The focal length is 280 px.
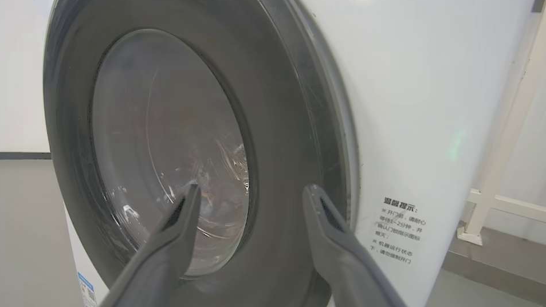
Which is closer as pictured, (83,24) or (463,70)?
(463,70)

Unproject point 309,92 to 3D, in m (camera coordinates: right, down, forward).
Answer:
(0.021, -0.034, 0.160)

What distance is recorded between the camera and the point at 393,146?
0.182 m

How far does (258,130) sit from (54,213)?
96.2 cm

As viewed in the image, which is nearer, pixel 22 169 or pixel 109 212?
pixel 109 212

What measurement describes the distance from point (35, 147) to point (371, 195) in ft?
4.936

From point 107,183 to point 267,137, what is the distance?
283 mm

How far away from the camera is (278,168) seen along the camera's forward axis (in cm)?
18.2

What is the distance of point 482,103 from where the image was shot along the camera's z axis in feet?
0.514

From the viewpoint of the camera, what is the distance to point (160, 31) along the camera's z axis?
0.227 meters

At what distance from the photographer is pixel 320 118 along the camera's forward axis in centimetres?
16.2

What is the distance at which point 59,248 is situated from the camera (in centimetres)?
69.7

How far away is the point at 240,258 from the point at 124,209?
0.721 feet

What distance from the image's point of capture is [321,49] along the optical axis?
7.24 inches

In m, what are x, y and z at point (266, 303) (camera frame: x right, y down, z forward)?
(-0.004, 0.112, 0.210)

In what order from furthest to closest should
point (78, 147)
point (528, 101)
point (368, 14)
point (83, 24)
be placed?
point (528, 101), point (78, 147), point (83, 24), point (368, 14)

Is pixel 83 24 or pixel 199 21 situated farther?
pixel 83 24

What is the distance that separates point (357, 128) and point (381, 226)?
6.8 cm

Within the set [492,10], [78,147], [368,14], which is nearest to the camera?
[492,10]

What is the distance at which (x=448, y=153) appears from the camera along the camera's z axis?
169mm

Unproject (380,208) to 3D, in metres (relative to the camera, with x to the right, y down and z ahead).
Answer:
(0.071, 0.037, 0.193)

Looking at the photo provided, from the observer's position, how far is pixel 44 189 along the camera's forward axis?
94.5cm

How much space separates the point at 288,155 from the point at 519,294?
994mm
